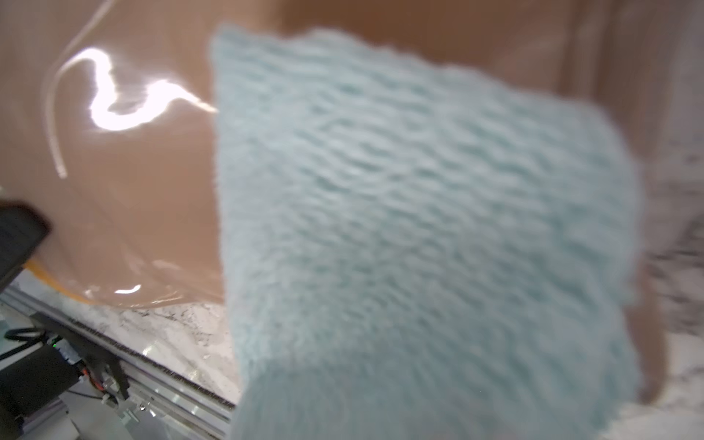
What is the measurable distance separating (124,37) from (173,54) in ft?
0.062

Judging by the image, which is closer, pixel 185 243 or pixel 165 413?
pixel 185 243

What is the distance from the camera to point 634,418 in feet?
0.310

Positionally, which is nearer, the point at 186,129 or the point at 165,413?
the point at 186,129

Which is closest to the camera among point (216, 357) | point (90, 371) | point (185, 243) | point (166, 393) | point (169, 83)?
point (169, 83)

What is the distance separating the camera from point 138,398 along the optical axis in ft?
0.976

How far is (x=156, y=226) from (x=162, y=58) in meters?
0.054

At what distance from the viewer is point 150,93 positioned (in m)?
0.075

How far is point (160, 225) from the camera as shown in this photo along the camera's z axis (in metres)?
0.092

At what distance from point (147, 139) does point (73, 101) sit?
32 mm

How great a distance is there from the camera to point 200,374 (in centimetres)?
22.9

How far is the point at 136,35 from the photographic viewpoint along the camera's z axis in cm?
7.1

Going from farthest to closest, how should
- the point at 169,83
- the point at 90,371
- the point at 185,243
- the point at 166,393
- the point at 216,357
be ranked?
1. the point at 90,371
2. the point at 166,393
3. the point at 216,357
4. the point at 185,243
5. the point at 169,83

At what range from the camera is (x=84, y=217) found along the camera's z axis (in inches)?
4.09

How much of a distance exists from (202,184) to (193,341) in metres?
0.190

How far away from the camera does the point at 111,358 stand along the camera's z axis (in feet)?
0.949

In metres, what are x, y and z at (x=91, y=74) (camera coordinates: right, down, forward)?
(-0.083, -0.043, 0.079)

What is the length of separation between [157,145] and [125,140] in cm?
1.4

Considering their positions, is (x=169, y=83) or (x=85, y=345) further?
(x=85, y=345)

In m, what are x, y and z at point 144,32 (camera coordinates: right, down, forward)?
(-0.059, -0.049, 0.070)

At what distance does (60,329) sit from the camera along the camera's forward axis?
0.322 m

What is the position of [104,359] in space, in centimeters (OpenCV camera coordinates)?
(-28.7, 15.2, 28.6)

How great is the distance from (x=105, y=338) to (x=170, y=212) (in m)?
0.340
